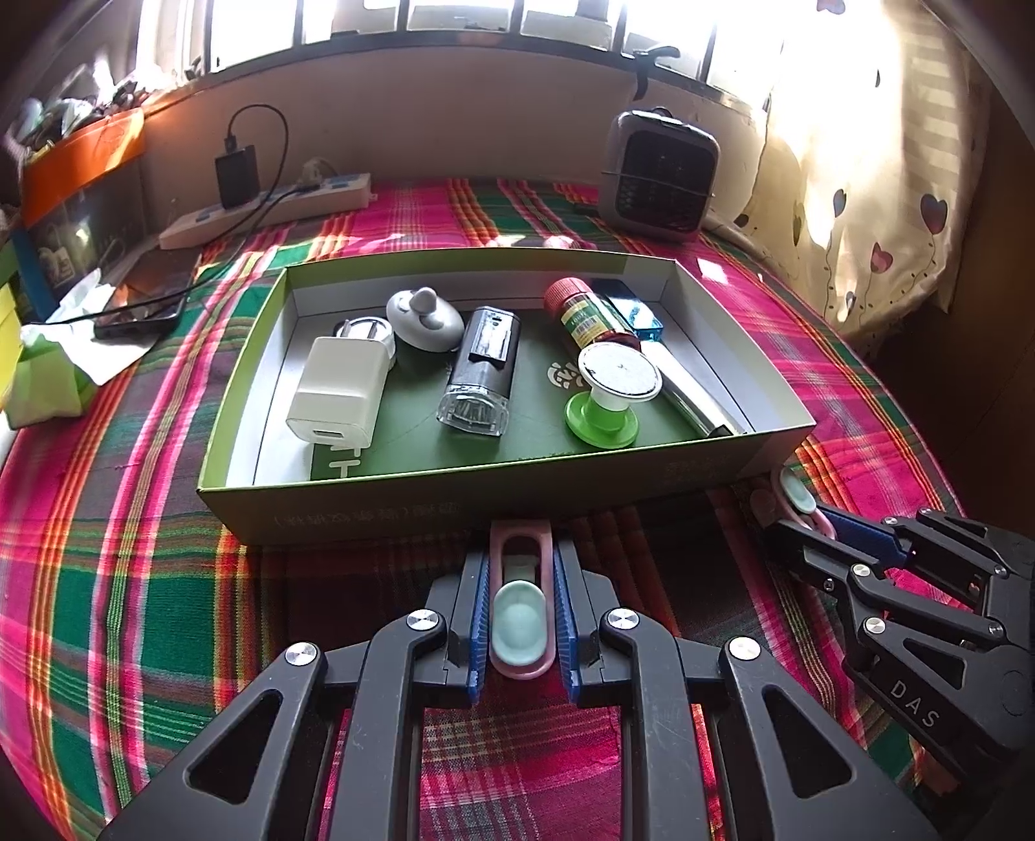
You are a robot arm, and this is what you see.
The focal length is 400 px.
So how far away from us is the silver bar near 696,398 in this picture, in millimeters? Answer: ~178mm
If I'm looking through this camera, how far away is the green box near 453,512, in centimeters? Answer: ~12.3cm
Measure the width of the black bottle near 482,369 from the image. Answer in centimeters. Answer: ~2.3cm
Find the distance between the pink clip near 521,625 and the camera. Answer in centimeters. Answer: ~9.9cm
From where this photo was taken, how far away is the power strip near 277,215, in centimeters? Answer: ~31.2cm
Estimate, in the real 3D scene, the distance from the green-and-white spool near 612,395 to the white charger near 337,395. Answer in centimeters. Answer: ~10.1cm
